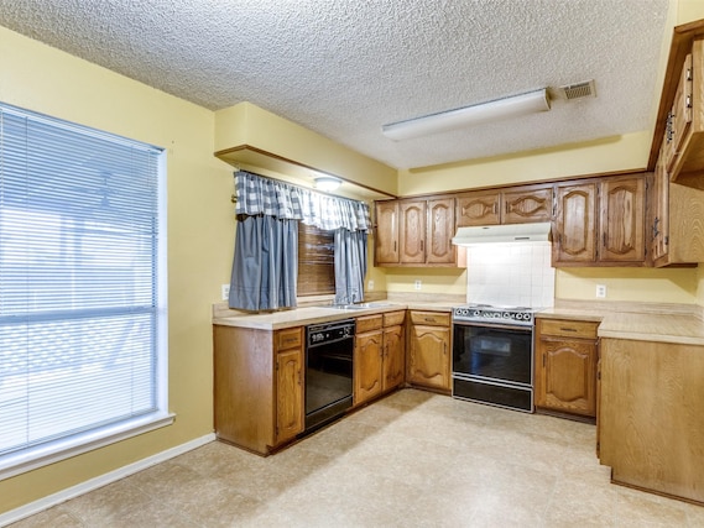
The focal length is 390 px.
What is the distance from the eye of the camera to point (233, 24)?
1901 millimetres

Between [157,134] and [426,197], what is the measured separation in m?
2.73

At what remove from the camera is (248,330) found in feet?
9.17

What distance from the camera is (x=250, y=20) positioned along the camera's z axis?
1.87 metres

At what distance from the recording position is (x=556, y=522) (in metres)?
1.92

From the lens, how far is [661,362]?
2143 millimetres

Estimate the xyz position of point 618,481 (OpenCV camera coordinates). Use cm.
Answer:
(156, 128, 224)

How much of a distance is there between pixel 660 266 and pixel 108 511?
4004 millimetres

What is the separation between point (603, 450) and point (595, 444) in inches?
21.9

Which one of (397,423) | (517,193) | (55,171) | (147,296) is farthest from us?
(517,193)

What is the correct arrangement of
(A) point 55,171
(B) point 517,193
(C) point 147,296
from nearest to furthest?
(A) point 55,171, (C) point 147,296, (B) point 517,193

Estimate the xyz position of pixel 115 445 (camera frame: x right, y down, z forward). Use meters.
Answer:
(-1.41, 1.09, 2.40)

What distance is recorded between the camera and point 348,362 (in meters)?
3.36

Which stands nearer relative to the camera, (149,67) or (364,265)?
(149,67)

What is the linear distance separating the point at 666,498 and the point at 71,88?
3998mm

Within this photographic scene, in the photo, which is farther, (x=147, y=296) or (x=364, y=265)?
(x=364, y=265)

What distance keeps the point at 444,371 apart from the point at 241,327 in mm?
2118

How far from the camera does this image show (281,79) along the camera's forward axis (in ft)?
8.00

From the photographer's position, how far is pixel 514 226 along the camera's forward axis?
12.1 feet

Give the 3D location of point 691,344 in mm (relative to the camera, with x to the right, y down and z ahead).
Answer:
(1848, 438, 2059)

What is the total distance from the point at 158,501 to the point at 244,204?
6.47 feet

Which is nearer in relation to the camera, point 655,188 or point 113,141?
point 113,141

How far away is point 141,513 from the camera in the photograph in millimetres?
2062
